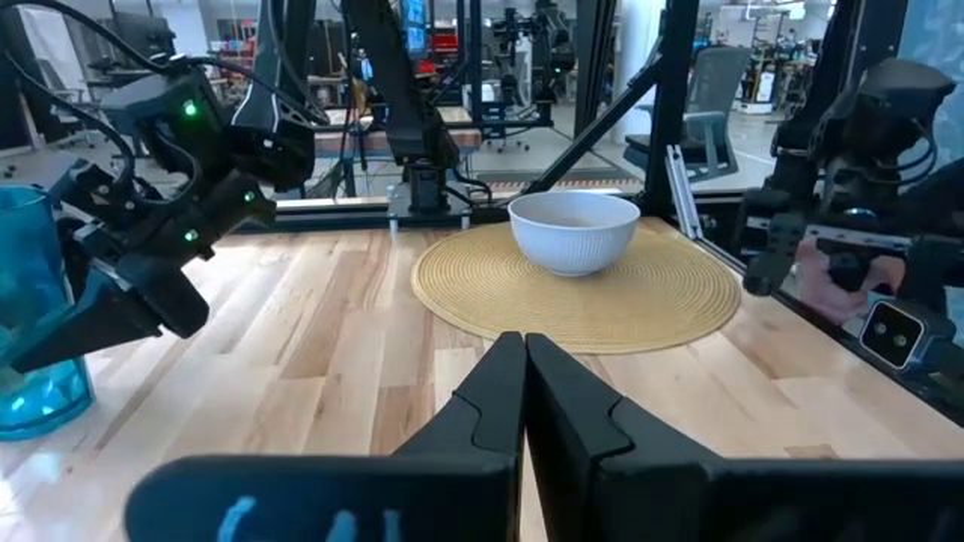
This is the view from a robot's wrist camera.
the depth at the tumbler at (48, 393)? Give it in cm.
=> 34.9 centimetres
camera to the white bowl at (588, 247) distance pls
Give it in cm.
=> 52.6 centimetres
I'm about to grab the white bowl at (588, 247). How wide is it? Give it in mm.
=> 132 millimetres
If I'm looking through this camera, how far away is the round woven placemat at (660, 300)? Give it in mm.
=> 521 millimetres
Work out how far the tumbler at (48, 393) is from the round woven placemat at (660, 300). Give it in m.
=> 0.535 metres
